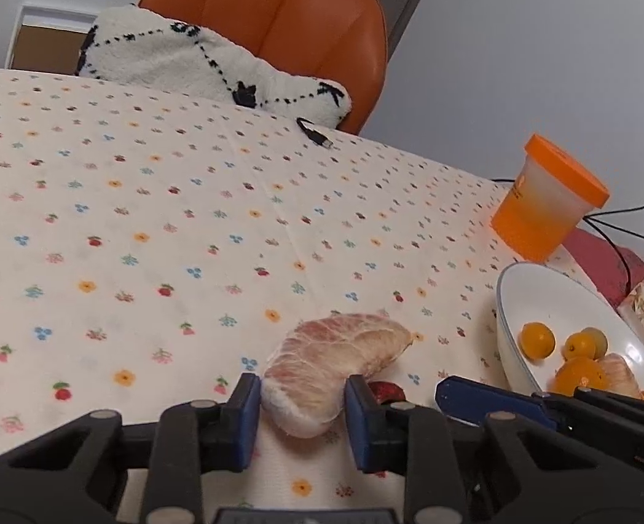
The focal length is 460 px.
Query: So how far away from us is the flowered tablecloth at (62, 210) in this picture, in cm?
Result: 20.7 cm
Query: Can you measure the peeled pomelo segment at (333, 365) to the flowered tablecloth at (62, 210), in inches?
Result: 6.2 in
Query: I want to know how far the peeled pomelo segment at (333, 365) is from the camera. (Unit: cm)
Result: 16.9 cm
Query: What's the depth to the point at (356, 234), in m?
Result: 0.314 m
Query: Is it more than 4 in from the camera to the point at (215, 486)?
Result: yes
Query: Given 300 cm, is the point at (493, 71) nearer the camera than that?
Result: yes
